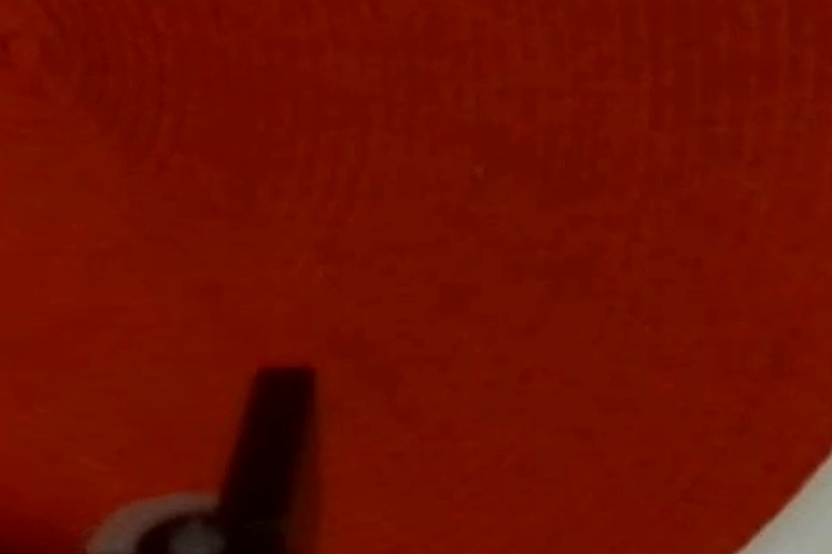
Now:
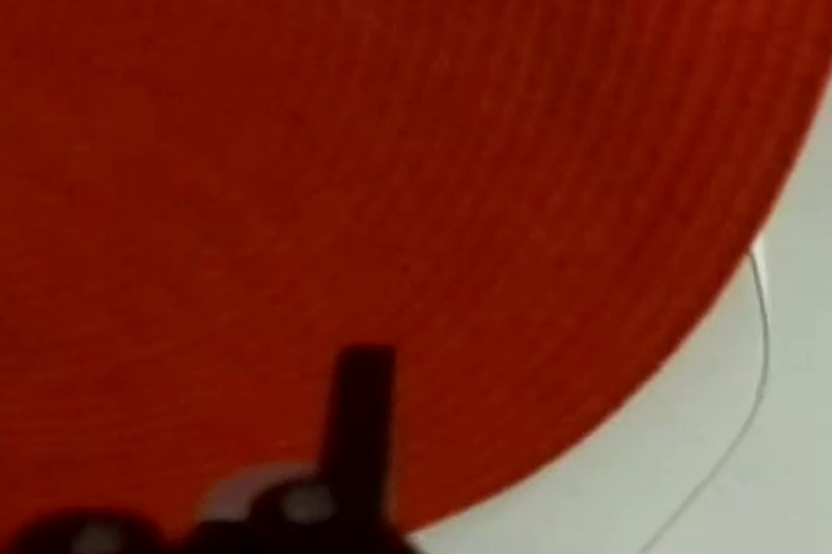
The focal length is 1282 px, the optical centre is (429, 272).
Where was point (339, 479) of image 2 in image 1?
on the gripper
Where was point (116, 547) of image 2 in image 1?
on the gripper
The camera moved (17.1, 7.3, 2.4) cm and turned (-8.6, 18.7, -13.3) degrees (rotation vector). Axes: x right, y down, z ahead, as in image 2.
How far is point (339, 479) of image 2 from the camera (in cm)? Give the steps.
Match in image 1: it moves with the camera, so can't triangulate
Depth ≈ 12.7 cm
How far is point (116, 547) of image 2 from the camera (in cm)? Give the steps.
Match in image 1: it moves with the camera, so can't triangulate
Depth ≈ 11.3 cm
